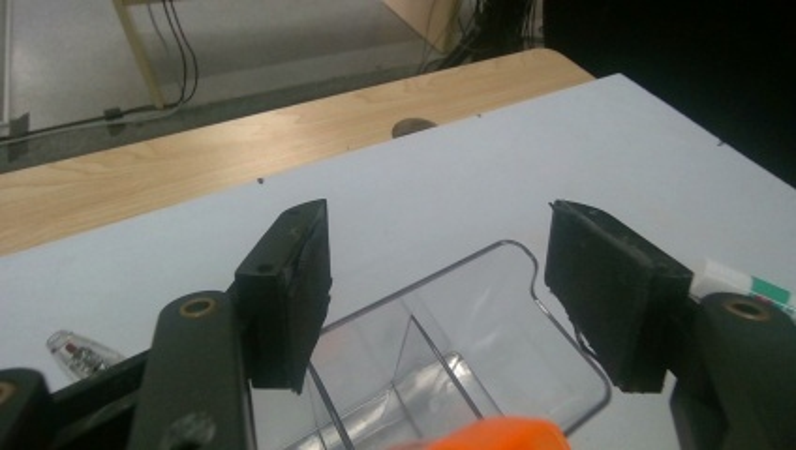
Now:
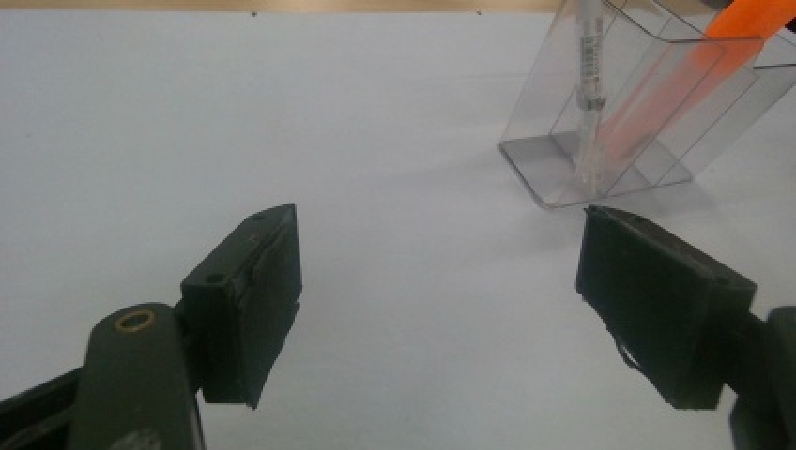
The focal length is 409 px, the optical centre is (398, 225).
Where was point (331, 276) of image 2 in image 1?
out of view
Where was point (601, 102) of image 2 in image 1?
out of view
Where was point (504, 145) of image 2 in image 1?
out of view
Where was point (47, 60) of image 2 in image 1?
out of view
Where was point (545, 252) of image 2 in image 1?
out of view
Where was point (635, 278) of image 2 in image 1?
on the gripper
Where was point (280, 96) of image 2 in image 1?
out of view
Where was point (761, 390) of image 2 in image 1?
on the gripper
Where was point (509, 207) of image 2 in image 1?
out of view
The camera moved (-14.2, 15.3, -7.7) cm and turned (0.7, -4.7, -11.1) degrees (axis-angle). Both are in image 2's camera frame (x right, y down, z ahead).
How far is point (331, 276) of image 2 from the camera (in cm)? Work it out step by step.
Match in image 1: out of view, so can't triangulate
Depth by eye: about 18.3 cm
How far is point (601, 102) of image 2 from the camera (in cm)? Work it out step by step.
Match in image 1: out of view, so can't triangulate
Depth by eye: about 19.6 cm
